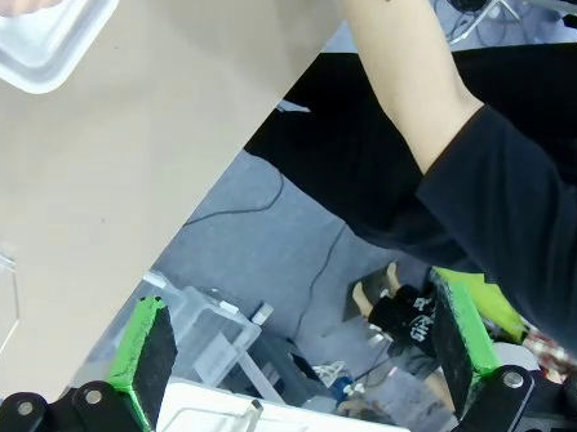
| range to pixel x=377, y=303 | 2515 millimeters |
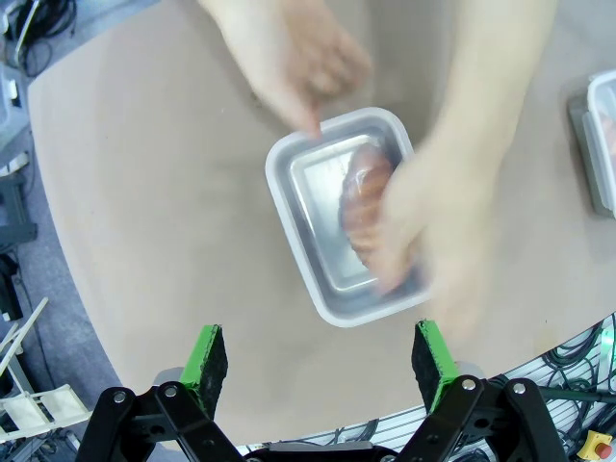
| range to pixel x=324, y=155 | 240 millimeters |
